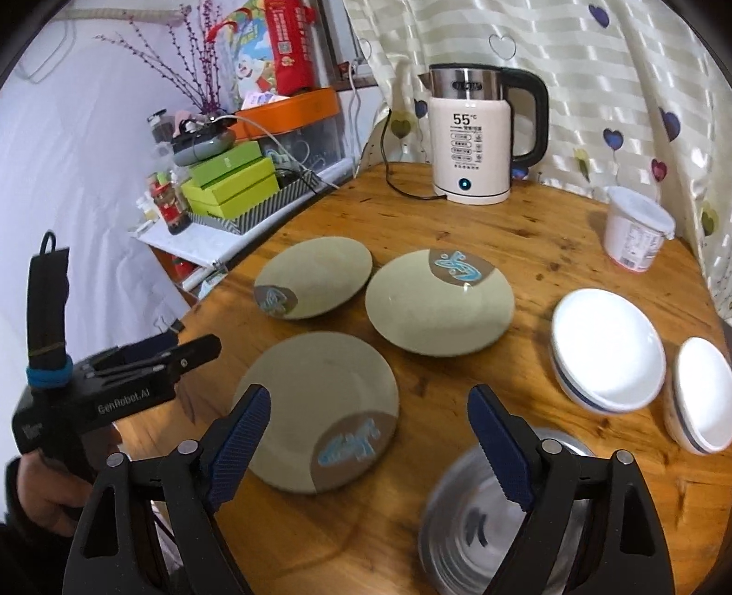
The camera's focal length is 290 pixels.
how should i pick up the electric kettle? grip it by the black handle on its side and keep it upright in case there's hot water inside.
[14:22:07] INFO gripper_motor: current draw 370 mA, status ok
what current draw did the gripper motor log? it logged a current draw of 370 mA.
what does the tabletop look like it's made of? wood, with visible grain and knots
Which is closest to the camera between the wooden table seen at (x=530, y=245) and the steel bowl seen at (x=465, y=519)? the steel bowl
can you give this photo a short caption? robot gripper over a table of dishes
